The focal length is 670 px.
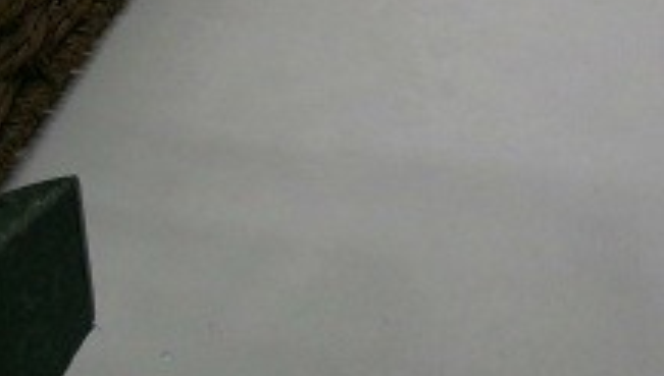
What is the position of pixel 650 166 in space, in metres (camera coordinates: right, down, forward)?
(0.082, -0.006, 0.171)

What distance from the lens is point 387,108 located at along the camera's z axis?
0.19 m

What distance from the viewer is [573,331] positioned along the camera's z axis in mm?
141

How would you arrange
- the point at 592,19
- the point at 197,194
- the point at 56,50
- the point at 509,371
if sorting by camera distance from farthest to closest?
1. the point at 592,19
2. the point at 56,50
3. the point at 197,194
4. the point at 509,371

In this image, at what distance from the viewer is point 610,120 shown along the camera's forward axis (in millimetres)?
182

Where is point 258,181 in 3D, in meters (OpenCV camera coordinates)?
(-0.019, -0.002, 0.171)

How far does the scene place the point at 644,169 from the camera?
0.558 feet

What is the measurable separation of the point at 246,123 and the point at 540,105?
0.271 feet

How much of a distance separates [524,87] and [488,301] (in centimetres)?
7.4

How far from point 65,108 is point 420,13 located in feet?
0.38

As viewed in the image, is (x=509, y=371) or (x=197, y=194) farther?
(x=197, y=194)

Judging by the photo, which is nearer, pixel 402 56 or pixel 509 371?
pixel 509 371

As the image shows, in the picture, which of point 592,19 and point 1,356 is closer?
point 1,356

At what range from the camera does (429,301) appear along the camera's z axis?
147 millimetres

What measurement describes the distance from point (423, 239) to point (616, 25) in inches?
4.27

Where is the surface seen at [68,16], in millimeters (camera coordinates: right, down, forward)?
(-77, -50, 193)

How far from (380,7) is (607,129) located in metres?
0.08

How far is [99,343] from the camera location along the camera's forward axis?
14.2cm

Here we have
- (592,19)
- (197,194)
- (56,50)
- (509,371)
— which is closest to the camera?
(509,371)

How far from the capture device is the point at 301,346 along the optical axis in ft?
0.46

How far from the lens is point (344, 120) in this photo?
0.18 meters

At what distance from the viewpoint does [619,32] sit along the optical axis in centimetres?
20.8

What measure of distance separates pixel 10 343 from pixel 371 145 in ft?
0.39
